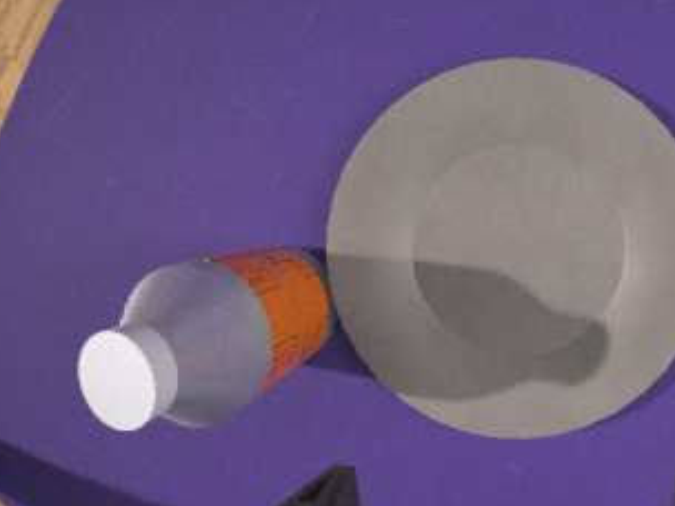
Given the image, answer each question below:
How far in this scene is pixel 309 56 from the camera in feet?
0.92

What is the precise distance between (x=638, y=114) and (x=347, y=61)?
0.456 ft

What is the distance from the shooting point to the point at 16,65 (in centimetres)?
127.8

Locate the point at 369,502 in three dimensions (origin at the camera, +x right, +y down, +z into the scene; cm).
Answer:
(1.2, 13.2, 29.0)

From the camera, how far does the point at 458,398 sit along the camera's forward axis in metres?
0.26

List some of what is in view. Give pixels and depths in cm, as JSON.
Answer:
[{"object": "plate", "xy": [518, 247], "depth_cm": 25.4}, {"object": "bottle", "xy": [207, 338], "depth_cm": 18.4}]

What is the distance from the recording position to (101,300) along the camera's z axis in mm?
329

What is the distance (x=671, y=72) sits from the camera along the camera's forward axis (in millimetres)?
231

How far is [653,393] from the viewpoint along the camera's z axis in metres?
0.24

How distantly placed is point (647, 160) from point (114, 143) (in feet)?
0.92

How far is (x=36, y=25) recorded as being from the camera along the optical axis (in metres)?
1.25

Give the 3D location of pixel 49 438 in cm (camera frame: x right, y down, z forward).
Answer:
(-20.4, 11.4, 35.5)

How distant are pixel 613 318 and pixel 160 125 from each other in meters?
0.25

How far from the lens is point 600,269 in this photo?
244 millimetres
